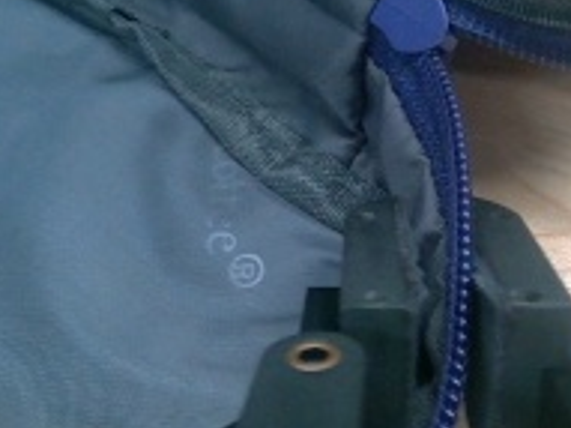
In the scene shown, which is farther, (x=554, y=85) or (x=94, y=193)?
(x=554, y=85)

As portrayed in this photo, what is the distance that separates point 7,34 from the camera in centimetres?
15.3

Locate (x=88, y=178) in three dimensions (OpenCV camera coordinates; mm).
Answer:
(-33, -6, 116)

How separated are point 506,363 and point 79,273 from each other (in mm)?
64

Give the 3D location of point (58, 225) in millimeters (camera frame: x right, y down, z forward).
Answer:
(-35, 2, 108)

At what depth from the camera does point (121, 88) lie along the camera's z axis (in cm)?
13.2

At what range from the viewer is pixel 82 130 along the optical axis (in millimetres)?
125

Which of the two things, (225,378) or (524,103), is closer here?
(225,378)

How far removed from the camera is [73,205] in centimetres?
11.2

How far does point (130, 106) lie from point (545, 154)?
83 mm

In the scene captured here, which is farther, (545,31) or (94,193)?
(94,193)

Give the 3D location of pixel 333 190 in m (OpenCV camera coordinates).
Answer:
(0.008, -0.004, 0.102)

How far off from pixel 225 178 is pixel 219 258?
1.7 centimetres

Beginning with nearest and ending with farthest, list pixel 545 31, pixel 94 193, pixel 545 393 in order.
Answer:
pixel 545 393 → pixel 545 31 → pixel 94 193

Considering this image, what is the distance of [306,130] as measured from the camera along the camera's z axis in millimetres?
112

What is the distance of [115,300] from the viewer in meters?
0.10

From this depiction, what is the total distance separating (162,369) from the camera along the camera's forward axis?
94 millimetres

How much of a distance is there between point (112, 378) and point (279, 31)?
2.33 inches

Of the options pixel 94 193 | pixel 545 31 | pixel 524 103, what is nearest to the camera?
pixel 545 31

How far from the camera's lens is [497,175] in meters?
0.13

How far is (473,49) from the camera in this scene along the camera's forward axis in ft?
0.47
